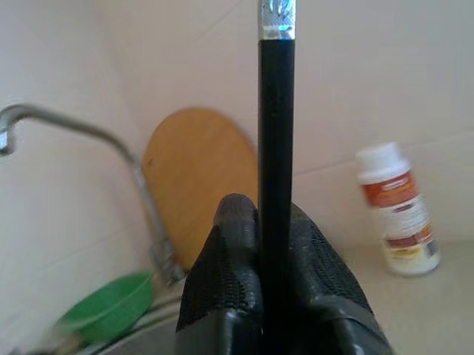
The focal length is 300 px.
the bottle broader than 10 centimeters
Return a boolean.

false

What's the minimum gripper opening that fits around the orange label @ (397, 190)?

2.5 centimeters

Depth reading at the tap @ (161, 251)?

52.3 centimeters

